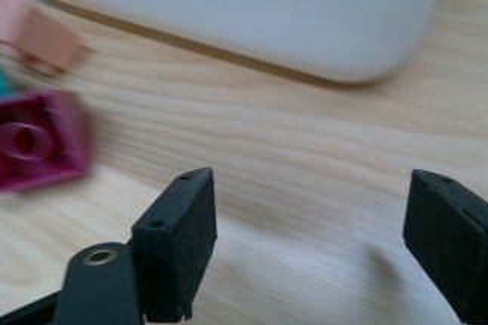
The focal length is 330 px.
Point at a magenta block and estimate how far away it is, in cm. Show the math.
Location: (26, 126)
Edges: (19, 94), (41, 185)
Apparent size = √((41 − 19)² + (185 − 94)²) = 94 px
Real size ≈ 3.3 cm
Depth = focal length × real size / apparent size = 330 × 3.3 / 94 = 11.6 cm
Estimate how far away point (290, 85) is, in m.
0.161
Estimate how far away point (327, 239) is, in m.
0.118
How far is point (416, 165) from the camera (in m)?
0.135
